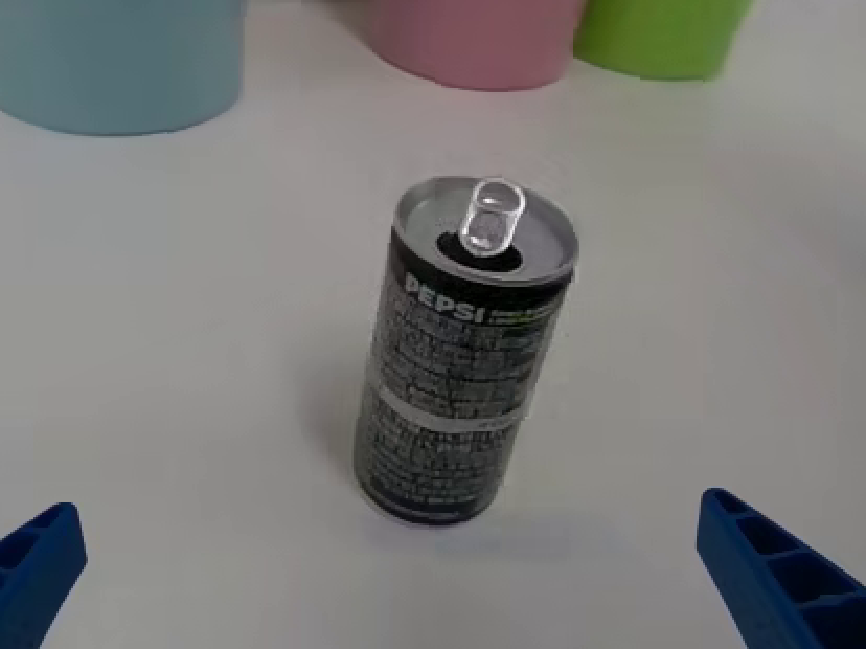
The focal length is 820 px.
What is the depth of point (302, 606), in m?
0.238
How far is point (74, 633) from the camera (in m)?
0.223
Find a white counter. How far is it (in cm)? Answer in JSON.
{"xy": [212, 620], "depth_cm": 23.0}
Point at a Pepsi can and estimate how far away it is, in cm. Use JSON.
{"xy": [463, 348], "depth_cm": 22.4}
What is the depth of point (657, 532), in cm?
27.6
